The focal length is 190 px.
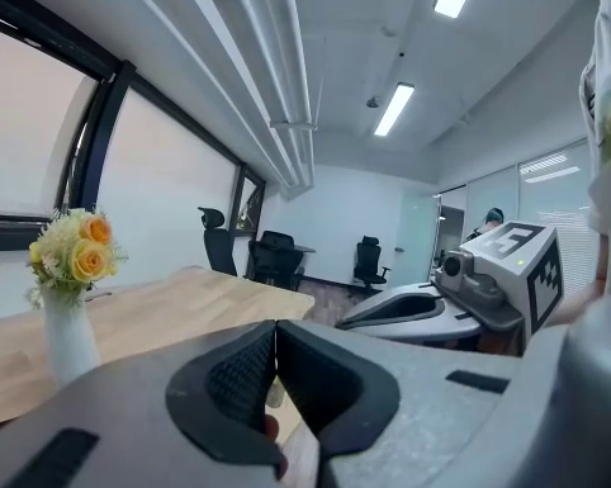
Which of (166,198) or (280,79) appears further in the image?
(166,198)

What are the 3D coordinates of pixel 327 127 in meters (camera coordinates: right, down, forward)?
(0.560, -2.555, 3.827)

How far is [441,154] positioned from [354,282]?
3.639 meters

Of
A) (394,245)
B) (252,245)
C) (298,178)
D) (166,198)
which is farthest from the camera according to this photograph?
(394,245)

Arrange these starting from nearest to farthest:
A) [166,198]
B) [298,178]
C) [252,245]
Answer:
1. [166,198]
2. [252,245]
3. [298,178]

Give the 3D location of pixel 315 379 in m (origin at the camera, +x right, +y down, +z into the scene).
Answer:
(0.006, 0.060, 0.078)

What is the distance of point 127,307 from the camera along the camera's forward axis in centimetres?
47.6

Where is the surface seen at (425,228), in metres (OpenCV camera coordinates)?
(2.757, -0.307, 4.162)

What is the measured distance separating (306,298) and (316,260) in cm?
307.4

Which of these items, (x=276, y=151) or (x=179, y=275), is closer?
(x=179, y=275)

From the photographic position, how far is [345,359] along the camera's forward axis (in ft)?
0.224

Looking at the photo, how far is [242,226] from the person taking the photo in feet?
9.339

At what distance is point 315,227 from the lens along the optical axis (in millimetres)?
4104

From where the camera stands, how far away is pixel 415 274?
4.173 meters

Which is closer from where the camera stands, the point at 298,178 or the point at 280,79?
the point at 280,79

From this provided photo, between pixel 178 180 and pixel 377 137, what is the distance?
14.379 feet

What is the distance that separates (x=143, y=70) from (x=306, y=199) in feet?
11.927

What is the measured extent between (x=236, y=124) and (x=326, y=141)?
3233mm

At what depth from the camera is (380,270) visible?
4161 millimetres

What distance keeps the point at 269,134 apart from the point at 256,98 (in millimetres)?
617

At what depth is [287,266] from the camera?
188.0 cm

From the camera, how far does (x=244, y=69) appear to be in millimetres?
908

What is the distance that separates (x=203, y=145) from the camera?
1.445 m
